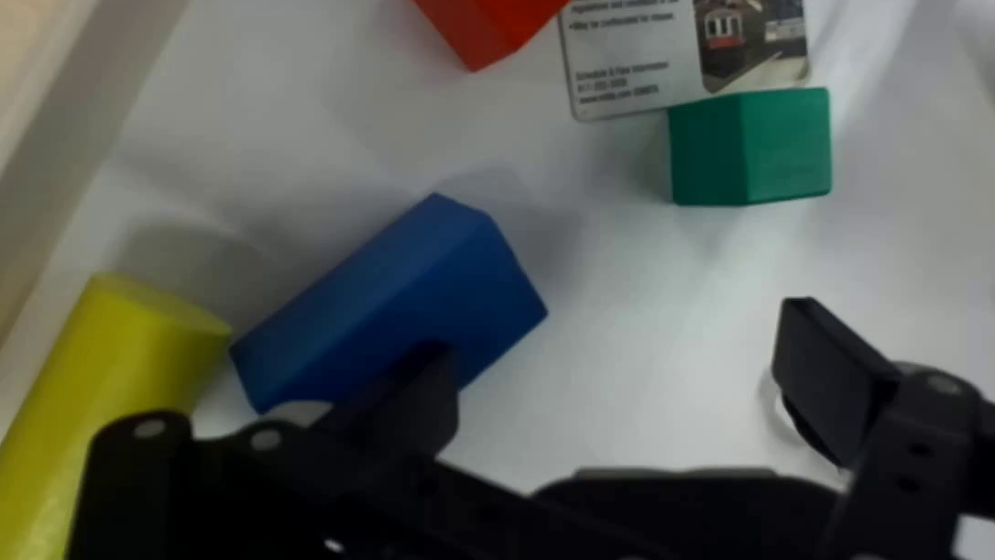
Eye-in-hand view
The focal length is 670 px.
The yellow cylinder at column 140, row 345 should sit in the middle of the final image. Adding canvas is not allowed, only trimming: which side, left or right?
A) left
B) right
B)
To switch this shot from landscape to portrait, suppose you rotate it a quarter turn to the right, clockwise. Would the green block at column 750, row 137 then sit below or above the blue block at column 433, row 283?
A) above
B) below
B)
With y measured upward from the image's bottom edge, is the y of the yellow cylinder at column 140, row 345 greater than the y of the green block at column 750, row 137?
A) yes
B) no
B)
When adding a border on one side to centre the green block at column 750, row 137, which side gets the border, left or right?
A) right
B) left
A)
Pushed sideways the short way to the frame's border, which border does the yellow cylinder at column 140, row 345 hit, right or left?
A) right
B) left
B)
